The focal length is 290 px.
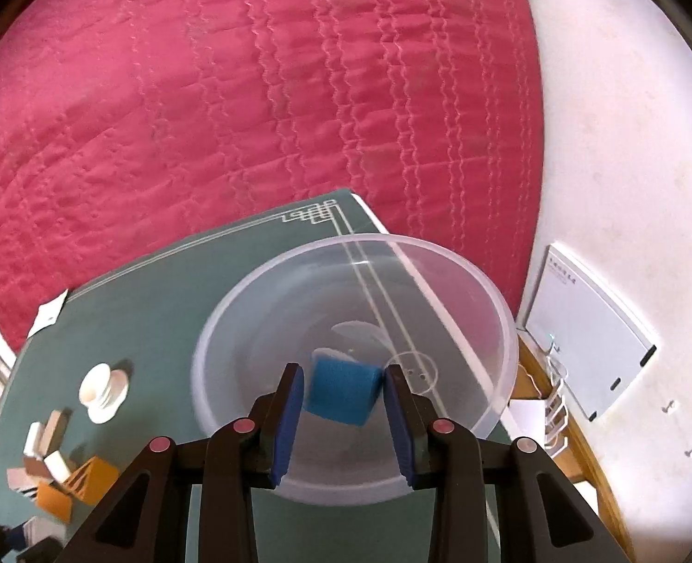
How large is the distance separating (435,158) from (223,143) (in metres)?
0.375

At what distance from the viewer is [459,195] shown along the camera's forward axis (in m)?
0.533

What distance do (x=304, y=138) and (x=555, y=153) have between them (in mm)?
579

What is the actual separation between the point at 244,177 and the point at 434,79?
37.6 cm

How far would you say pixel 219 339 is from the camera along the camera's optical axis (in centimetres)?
20.3

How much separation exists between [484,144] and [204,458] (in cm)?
62.2

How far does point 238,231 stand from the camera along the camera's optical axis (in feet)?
1.374

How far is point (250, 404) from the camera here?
18.1cm

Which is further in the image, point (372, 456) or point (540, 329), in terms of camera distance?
point (540, 329)

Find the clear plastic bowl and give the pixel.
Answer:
(489,317)

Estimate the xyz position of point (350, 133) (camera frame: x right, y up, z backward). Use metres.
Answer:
(0.009, 0.249, -0.434)

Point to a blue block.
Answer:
(343,391)

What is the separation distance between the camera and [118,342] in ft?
0.854

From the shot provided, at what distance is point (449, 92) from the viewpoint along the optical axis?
1.359 ft

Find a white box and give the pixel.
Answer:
(591, 326)

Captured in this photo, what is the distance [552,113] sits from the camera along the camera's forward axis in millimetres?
448

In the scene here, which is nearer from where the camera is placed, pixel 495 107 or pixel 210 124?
pixel 210 124

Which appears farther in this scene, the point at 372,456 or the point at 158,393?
the point at 158,393

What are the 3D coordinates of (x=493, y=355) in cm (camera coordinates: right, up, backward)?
(9.5, -4.6, -16.2)

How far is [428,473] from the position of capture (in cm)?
6.1
